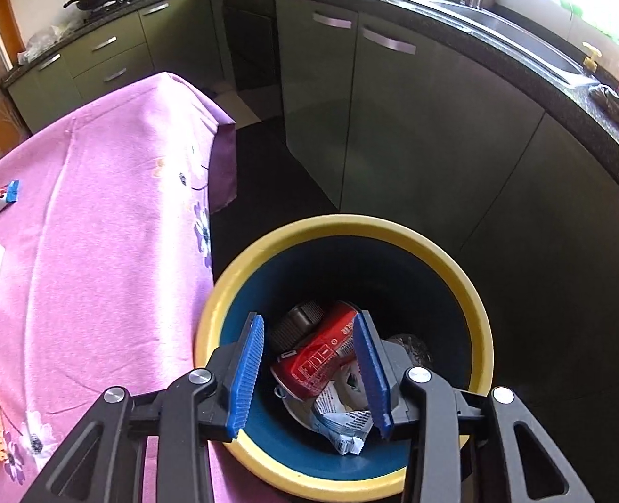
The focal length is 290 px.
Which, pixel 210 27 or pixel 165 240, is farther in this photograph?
pixel 210 27

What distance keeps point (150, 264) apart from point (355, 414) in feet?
0.758

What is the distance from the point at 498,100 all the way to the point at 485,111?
0.032 m

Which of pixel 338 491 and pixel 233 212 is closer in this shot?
pixel 338 491

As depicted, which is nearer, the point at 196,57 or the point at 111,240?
the point at 111,240

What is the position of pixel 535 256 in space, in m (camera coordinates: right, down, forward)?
(0.360, 0.008, 0.359)

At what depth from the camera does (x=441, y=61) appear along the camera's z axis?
1.160 ft

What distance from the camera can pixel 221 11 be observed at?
3.299ft

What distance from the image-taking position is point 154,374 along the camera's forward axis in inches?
5.67

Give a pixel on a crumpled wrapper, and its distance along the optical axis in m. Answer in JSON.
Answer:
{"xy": [340, 420], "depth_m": 0.249}

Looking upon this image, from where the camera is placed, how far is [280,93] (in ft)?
3.167

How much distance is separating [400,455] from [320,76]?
81.4cm

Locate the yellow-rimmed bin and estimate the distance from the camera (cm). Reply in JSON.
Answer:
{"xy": [471, 298], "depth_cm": 21.8}

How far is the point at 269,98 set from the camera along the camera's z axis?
1.090 metres

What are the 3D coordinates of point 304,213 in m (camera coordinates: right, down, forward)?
(-0.018, -0.137, 1.037)

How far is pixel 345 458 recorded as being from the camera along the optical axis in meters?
0.223

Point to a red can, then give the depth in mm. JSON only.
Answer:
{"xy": [321, 355], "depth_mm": 272}

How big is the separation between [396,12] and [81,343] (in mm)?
606

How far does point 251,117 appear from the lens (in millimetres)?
1374

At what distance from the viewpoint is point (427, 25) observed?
326 millimetres
